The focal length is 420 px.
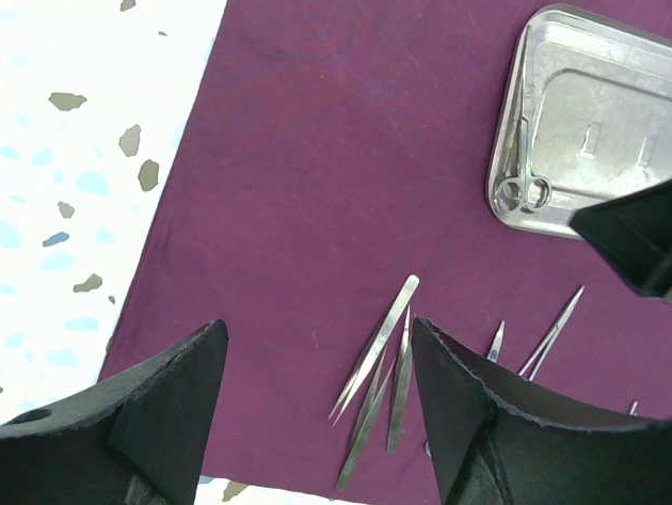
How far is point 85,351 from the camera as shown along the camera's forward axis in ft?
0.905

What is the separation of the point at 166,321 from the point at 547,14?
35.1 cm

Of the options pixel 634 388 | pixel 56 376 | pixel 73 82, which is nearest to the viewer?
pixel 73 82

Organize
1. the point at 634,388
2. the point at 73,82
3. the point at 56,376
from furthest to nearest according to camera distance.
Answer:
the point at 634,388 > the point at 56,376 > the point at 73,82

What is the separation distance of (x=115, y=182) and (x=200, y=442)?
0.198 metres

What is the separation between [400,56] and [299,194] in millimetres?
118

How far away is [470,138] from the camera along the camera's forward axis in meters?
0.308

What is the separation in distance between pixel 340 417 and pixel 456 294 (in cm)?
13.6

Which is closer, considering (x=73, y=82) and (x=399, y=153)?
(x=73, y=82)

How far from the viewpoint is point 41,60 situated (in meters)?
0.238

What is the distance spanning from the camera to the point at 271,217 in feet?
0.939

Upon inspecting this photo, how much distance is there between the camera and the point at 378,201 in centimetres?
30.1

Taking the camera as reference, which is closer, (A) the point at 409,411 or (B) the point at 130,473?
(B) the point at 130,473

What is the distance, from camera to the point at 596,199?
34.6 cm

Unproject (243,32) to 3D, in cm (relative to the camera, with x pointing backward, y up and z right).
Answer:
(-25.8, 13.7, -5.7)

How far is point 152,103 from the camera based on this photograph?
0.255 metres

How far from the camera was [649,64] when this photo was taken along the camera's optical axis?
33.2 cm

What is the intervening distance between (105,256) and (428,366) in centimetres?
22.9

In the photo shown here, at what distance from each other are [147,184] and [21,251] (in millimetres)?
85

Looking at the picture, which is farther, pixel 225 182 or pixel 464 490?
pixel 225 182

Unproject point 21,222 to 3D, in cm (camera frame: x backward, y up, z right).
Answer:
(-25.2, 1.8, -19.0)

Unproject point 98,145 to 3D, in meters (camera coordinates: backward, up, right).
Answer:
(-0.253, 0.065, -0.144)

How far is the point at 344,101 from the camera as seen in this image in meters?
0.281
